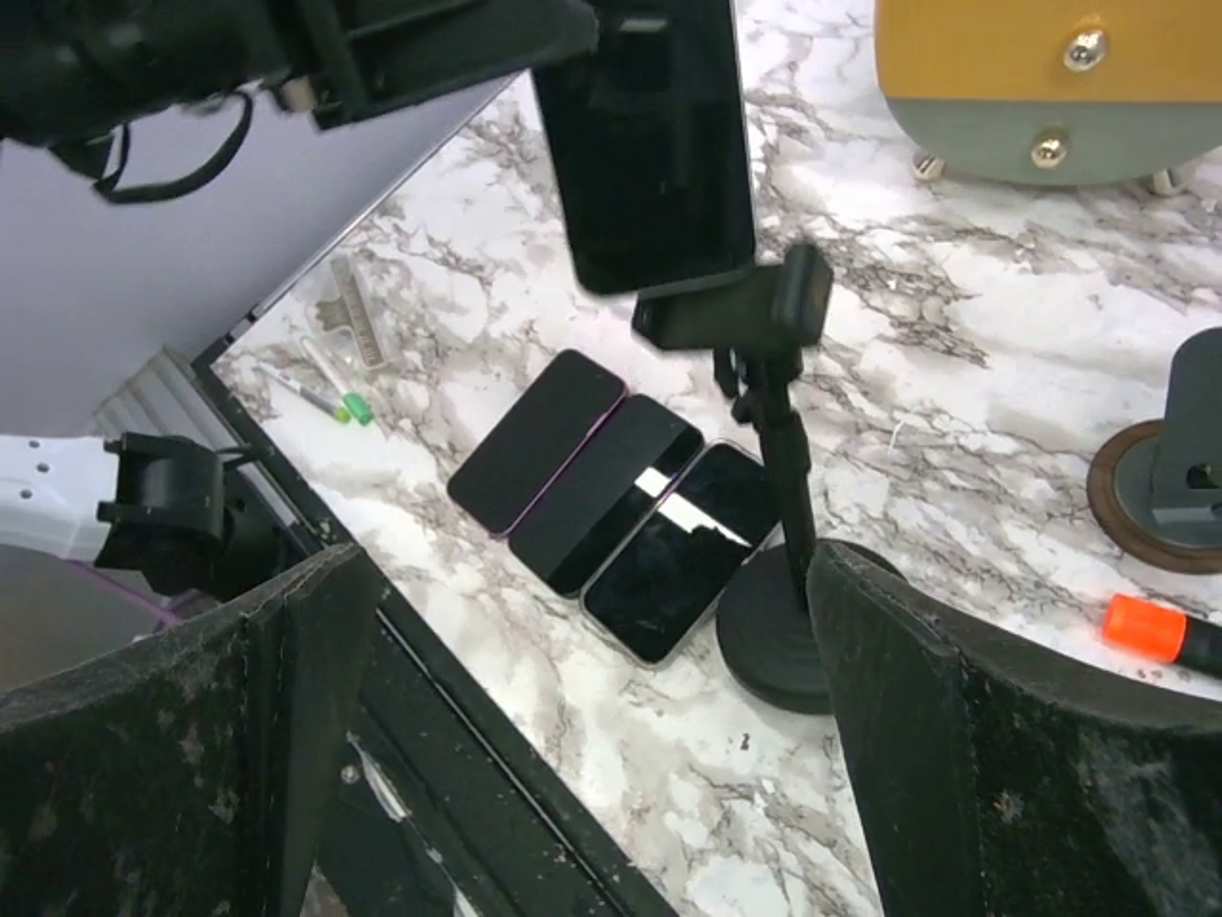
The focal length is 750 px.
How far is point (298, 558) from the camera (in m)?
0.571
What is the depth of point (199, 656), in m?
0.089
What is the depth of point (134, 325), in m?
0.700
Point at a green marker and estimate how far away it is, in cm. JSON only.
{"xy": [354, 402], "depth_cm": 62.7}
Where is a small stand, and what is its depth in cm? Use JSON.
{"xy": [757, 319], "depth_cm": 28.0}
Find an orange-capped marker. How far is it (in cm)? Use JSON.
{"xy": [1148, 629], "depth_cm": 38.4}
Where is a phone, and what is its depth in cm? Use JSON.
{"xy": [655, 591], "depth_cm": 47.7}
